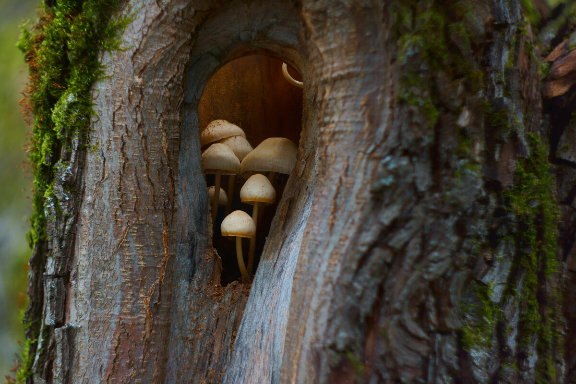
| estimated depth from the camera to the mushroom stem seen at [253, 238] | 21.6cm |
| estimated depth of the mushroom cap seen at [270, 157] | 20.2cm |
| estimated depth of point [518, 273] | 12.9cm |
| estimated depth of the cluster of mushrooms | 20.9cm |
